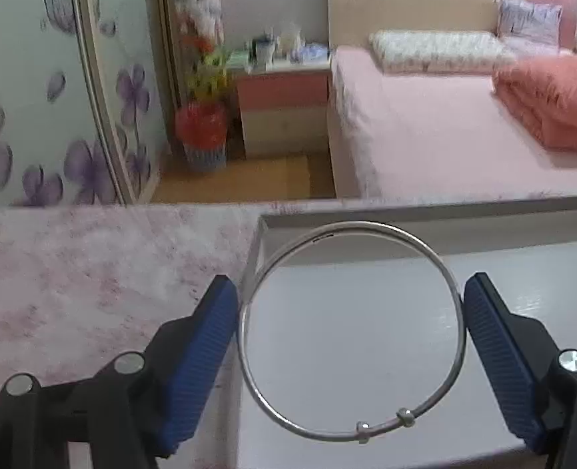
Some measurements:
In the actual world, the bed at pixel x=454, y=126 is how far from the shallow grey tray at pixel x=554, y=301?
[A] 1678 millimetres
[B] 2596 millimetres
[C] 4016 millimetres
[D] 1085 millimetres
[D] 1085 millimetres
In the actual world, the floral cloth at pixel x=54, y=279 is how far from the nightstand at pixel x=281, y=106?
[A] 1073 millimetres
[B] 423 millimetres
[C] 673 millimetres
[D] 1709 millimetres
[D] 1709 millimetres
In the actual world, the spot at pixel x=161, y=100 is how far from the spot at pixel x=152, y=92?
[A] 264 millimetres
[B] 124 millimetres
[B] 124 millimetres
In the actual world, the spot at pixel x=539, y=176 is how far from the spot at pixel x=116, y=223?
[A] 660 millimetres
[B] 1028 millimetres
[B] 1028 millimetres
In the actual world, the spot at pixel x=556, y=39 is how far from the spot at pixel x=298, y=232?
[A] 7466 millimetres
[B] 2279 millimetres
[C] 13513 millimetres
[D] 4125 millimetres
[B] 2279 millimetres
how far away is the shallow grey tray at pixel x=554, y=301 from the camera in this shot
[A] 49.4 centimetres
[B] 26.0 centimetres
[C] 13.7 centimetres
[B] 26.0 centimetres
